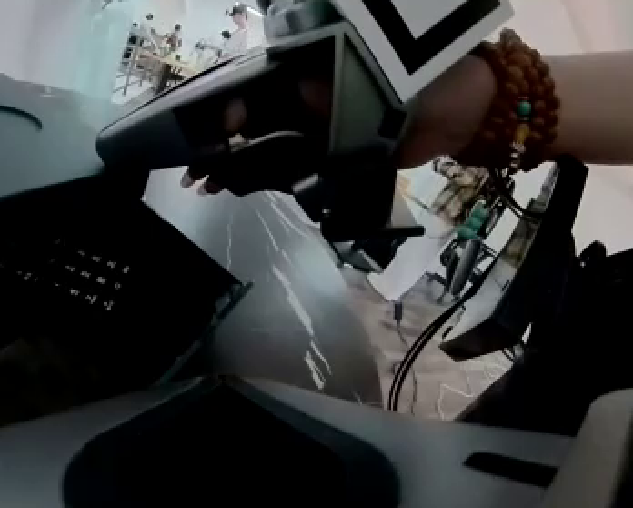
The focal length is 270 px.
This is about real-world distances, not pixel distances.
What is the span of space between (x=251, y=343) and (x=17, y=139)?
201mm

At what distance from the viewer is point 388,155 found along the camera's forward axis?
0.353ft

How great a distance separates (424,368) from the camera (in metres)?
1.92

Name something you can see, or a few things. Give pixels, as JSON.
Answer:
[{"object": "remote control", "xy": [73, 264]}]

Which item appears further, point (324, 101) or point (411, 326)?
point (411, 326)

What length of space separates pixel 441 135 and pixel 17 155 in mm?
209

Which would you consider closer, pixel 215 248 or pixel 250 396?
pixel 250 396

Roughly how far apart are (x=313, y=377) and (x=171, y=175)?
0.28 metres

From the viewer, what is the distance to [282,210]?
420 millimetres

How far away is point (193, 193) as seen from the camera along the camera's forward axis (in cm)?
30.3

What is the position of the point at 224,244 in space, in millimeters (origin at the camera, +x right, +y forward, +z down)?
(-88, 257, -9)

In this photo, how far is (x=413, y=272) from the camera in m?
2.50

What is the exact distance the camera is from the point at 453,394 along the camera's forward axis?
189.7cm

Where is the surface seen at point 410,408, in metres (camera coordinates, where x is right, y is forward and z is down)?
(0.572, 1.523, 0.859)

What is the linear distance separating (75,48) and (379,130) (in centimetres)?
129.5

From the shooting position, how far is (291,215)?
42.1 centimetres

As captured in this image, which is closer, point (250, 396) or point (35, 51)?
point (250, 396)

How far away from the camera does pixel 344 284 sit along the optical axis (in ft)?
1.12
